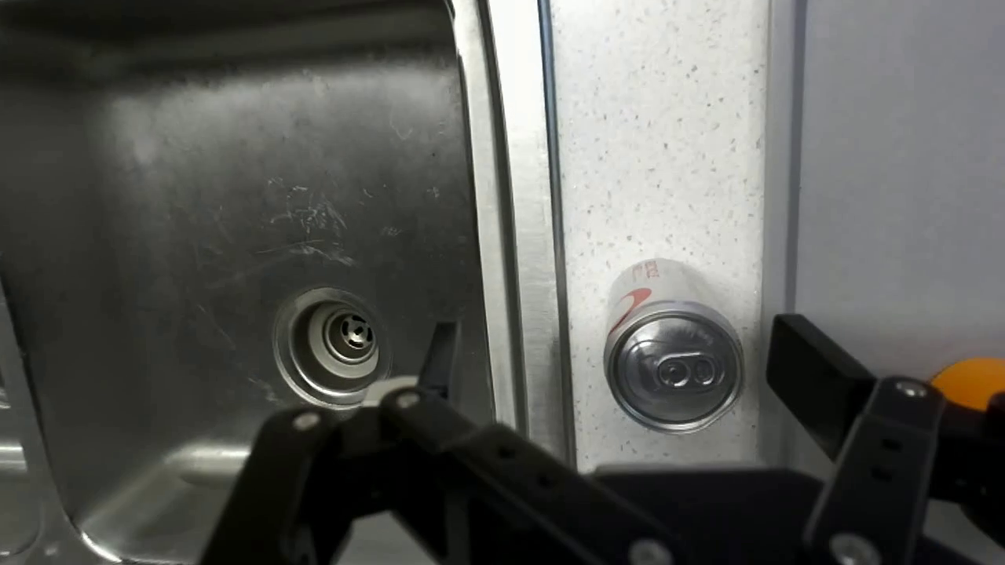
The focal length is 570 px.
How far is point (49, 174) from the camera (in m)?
0.46
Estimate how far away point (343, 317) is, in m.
0.57
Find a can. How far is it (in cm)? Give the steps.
Pixel: (671, 348)
Edges: (607, 382), (721, 315)
Size in pixels = √((721 − 607)² + (382 − 315)²) = 132 px
Actual size ≈ 5.4 cm
Distance = focal length × actual size ÷ size in pixels = 570 × 5.4 ÷ 132 = 23.3 cm
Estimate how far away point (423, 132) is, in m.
0.47
